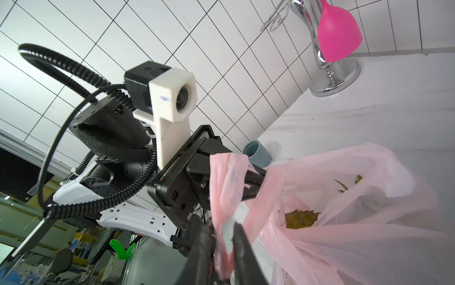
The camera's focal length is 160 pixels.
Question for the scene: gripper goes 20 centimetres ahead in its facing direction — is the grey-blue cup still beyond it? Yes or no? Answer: yes
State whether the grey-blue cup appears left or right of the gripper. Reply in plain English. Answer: Right for the grey-blue cup.
